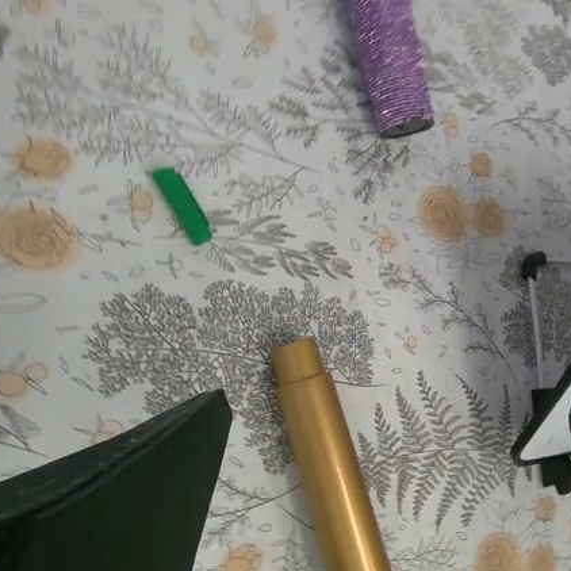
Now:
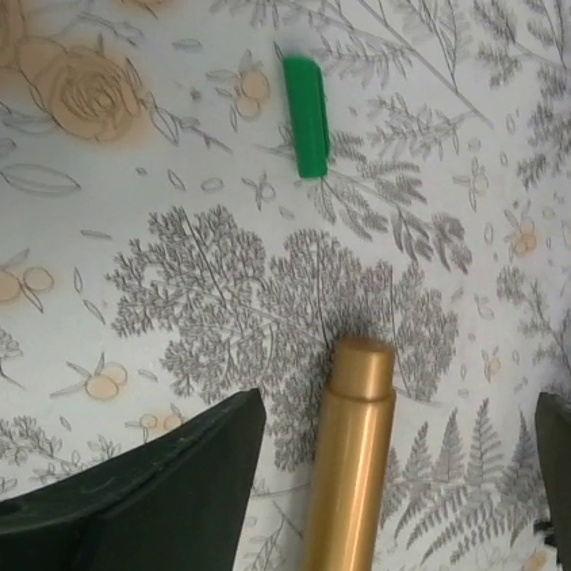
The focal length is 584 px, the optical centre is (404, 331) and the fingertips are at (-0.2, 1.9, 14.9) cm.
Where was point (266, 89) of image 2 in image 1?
[150, 199]
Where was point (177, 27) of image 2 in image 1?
[78, 181]
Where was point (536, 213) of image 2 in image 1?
[385, 219]
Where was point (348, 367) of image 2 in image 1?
[280, 362]
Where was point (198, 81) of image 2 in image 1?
[103, 209]
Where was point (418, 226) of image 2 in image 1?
[298, 255]
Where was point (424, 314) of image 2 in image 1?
[333, 317]
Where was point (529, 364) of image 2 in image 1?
[441, 332]
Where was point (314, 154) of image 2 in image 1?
[200, 229]
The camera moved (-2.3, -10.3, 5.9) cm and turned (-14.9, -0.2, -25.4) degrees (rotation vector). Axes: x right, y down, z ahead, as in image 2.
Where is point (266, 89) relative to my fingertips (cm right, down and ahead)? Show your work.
In image 1: (150, 199)
Lens distortion: small
With the camera's turn undone = (150, 199) rotated by (14.9, 0.2, 25.4) degrees = (248, -83)
Parallax in y = -83 − 89 = -172 px
Pixels from centre = -83 − 331 = -414 px
Depth = (focal length × move down − pixels from centre × move ahead) / parallax = (584 × (-10.3) − (-414) × 5.9) / (-172) = (-6015.2 − (-2442.6)) / (-172) = -3572.6 / (-172) = 20.8 cm
Right of the camera = (x − centre x) × depth / focal length = (266 − 404) × 20.8 / 584 = -4.9 cm
Down from the camera = (y − centre y) × depth / focal length = (89 − 331) × 20.8 / 584 = -8.6 cm
Offset = (right, down, depth) − fingertips = (-4.9, -8.6, 20.8) − (-0.2, 1.9, 14.9) = (-4.7, -10.5, 5.9) cm
Between the fingers? no
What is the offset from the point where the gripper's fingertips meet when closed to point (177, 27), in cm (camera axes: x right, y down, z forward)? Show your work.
In image 1: (78, 181)
Lens distortion: small
With the camera's turn undone = (78, 181) rotated by (14.9, 0.2, 25.4) degrees = (179, -143)
Parallax in y = -143 − 27 = -170 px
Pixels from centre = -143 − 331 = -474 px
Depth = (focal length × move down − pixels from centre × move ahead) / parallax = (584 × (-10.3) − (-474) × 5.9) / (-170) = (-6015.2 − (-2796.6)) / (-170) = -3218.6 / (-170) = 18.9 cm
Right of the camera = (x − centre x) × depth / focal length = (177 − 404) × 18.9 / 584 = -7.3 cm
Down from the camera = (y − centre y) × depth / focal length = (27 − 331) × 18.9 / 584 = -9.8 cm
Offset = (right, down, depth) − fingertips = (-7.3, -9.8, 18.9) − (-0.2, 1.9, 14.9) = (-7.1, -11.7, 4.0) cm
Between the fingers? no
